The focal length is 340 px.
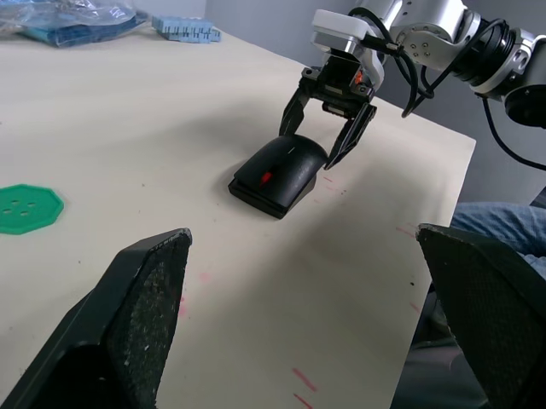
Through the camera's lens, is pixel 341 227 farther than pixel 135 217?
Yes

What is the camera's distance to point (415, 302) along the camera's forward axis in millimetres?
238

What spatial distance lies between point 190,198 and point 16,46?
397mm

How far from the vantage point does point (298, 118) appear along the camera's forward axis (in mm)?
375

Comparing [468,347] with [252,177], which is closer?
[468,347]

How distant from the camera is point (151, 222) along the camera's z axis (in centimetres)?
23.2

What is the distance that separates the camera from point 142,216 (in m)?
0.23

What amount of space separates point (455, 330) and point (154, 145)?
0.30 metres

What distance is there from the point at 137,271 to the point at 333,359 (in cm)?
14.7

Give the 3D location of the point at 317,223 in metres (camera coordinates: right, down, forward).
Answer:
(0.035, 0.018, 0.288)

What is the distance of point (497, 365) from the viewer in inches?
2.68

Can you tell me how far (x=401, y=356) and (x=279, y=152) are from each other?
0.19m

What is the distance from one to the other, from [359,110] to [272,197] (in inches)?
5.49

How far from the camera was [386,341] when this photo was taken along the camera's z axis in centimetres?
20.1

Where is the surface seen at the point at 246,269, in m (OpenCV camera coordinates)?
(-0.020, 0.044, 0.220)

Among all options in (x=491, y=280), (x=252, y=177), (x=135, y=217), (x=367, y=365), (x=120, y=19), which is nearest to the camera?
(x=491, y=280)

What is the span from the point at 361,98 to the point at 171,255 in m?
0.30

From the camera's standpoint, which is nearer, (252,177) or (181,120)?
(252,177)

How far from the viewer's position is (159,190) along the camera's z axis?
10.43 inches

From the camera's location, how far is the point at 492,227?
38.74 inches

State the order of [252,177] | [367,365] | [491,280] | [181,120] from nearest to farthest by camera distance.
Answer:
[491,280]
[367,365]
[252,177]
[181,120]

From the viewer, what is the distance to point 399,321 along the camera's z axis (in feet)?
0.71

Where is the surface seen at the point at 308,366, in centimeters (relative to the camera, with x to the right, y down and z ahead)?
(1.6, 8.6, 17.4)
